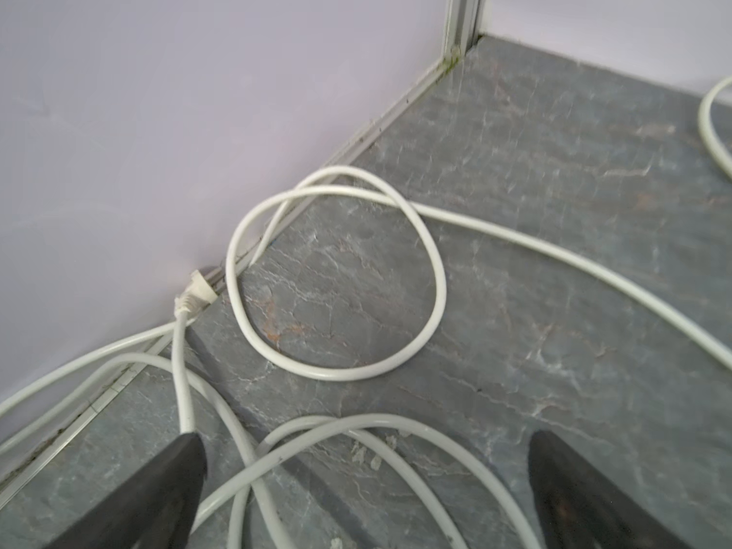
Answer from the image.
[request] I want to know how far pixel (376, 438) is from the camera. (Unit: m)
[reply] 0.196 m
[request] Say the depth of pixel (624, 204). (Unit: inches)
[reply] 10.3 in
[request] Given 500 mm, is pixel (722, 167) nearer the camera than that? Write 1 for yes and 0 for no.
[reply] 1
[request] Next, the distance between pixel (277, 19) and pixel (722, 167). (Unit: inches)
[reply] 14.6 in
